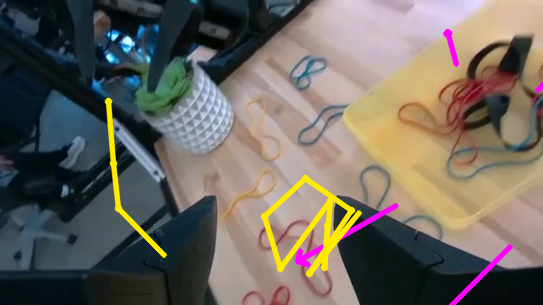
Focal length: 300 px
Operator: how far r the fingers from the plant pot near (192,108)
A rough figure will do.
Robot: 40 cm.
